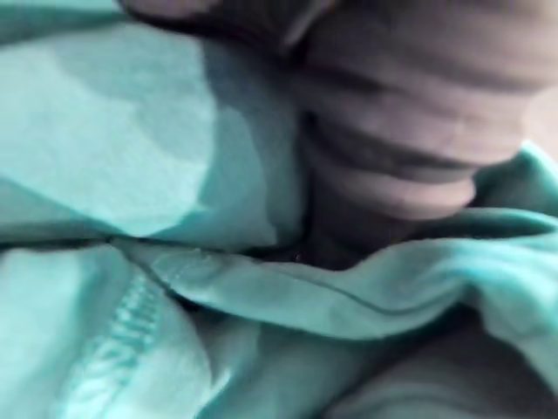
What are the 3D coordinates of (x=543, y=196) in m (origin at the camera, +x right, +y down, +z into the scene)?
(0.082, -0.007, 0.083)

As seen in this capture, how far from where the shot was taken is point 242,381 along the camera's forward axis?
67mm

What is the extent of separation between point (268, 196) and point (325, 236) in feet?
0.082

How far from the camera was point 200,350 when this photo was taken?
0.068 m

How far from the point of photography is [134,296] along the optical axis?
0.212ft

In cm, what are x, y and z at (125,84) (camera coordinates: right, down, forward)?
(-4.2, -3.5, 7.0)

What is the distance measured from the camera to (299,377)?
0.217 ft

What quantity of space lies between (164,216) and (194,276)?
1.9cm

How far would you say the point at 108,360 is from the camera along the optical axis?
0.180 feet

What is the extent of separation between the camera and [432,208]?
7.1cm

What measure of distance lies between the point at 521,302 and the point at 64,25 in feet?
0.413

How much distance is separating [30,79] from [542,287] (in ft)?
0.400

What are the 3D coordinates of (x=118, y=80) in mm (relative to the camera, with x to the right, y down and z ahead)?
(-44, -36, 70)

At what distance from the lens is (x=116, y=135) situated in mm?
71

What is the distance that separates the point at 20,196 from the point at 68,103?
1.04 inches

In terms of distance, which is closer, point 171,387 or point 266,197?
point 171,387

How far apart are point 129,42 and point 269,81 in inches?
1.50

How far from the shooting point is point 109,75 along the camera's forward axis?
6.9 cm

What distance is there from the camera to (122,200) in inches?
2.86
